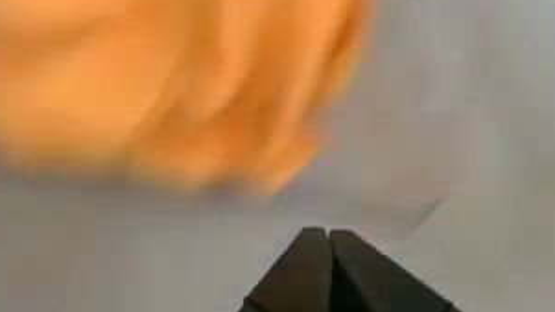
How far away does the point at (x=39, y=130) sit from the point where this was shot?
20.4 cm
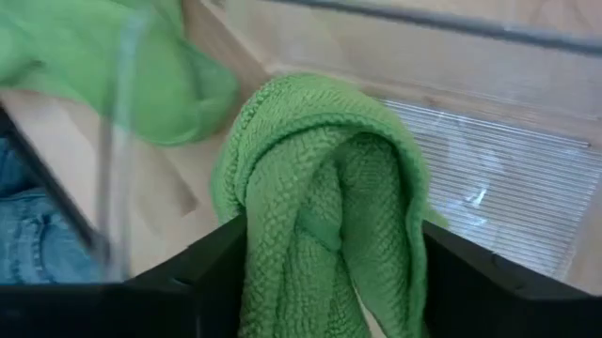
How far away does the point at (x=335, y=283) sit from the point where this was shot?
9.1 cm
